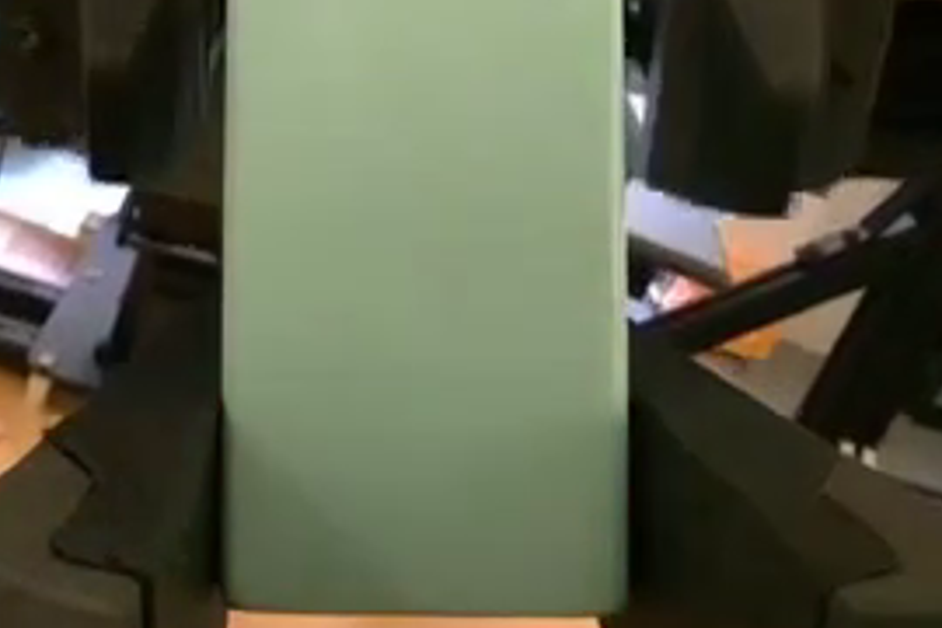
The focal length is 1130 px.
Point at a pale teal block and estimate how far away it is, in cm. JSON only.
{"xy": [427, 102], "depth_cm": 8.8}
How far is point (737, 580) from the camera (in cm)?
6.8
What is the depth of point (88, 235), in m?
0.750
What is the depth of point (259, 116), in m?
0.088
